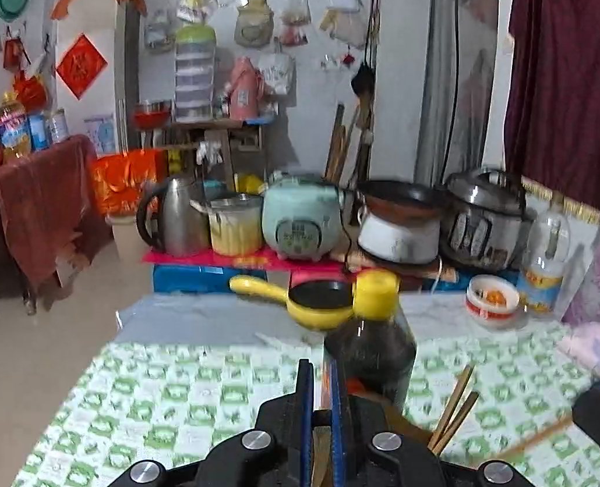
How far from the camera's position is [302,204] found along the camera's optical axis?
2.964 feet

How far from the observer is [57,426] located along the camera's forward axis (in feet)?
1.27

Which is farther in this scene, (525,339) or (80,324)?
(80,324)

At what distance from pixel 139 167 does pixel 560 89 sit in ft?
6.32

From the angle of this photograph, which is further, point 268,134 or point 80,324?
point 268,134

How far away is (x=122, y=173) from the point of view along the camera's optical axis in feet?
5.92

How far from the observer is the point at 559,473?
0.30m

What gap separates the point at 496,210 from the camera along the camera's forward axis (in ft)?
2.78

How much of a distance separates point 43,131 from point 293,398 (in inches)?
76.95

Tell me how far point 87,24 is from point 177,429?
2447 mm

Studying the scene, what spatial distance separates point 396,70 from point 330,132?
0.63 meters

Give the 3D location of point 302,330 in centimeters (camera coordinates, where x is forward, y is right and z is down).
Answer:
(67.9, 0.4, 16.7)

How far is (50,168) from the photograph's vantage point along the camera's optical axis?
1.44 metres

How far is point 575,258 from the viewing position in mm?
724

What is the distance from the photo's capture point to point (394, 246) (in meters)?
0.89

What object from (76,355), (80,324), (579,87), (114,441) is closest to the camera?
(114,441)

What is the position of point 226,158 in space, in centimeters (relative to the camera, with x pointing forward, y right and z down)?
(198.4, -42.1, -48.9)

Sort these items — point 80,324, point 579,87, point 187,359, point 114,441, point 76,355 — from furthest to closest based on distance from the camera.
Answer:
1. point 80,324
2. point 76,355
3. point 579,87
4. point 187,359
5. point 114,441

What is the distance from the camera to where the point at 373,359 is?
0.25m

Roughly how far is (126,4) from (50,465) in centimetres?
249.0

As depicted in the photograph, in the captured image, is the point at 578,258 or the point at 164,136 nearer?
the point at 578,258

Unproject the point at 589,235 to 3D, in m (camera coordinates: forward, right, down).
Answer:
(0.672, 0.708, -0.042)

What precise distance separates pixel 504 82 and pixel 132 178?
182.7 cm
